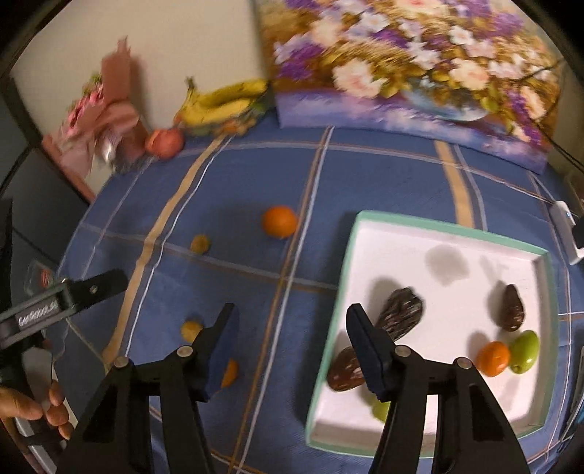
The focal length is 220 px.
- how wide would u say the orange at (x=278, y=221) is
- 4.0 centimetres
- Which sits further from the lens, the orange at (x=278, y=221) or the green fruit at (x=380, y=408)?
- the orange
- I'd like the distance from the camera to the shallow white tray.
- 19.8 centimetres
